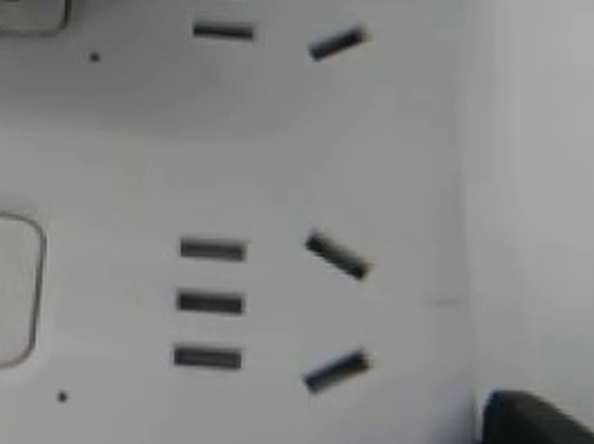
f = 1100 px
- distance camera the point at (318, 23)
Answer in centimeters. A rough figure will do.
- 12 centimeters
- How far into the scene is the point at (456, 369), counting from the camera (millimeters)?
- 113 millimeters
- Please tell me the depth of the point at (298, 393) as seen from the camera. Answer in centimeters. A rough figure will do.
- 11 centimeters
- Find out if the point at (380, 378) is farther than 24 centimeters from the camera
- no
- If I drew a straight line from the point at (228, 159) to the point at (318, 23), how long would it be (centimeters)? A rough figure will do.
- 2 centimeters
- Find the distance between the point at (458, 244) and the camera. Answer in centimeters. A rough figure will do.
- 12 centimeters
